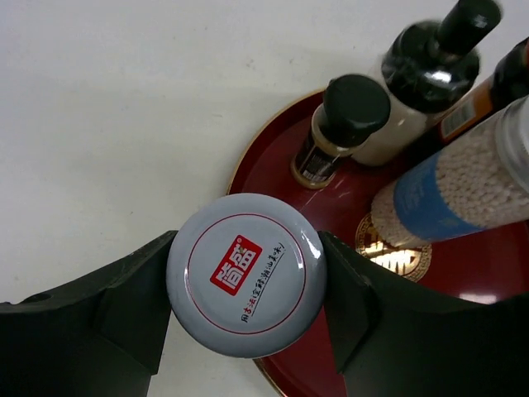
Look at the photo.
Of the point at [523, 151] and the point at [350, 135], the point at [523, 151] is higher.
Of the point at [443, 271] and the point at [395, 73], the point at [443, 271] is lower.
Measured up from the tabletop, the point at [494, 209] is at 0.116 meters.
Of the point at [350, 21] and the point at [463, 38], the point at [350, 21] is lower.
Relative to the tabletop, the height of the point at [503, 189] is 0.130 meters.
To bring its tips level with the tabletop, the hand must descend 0.117 meters.
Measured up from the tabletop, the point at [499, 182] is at 0.131 meters.
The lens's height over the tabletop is 0.265 meters.
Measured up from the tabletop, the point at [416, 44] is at 0.115 meters.
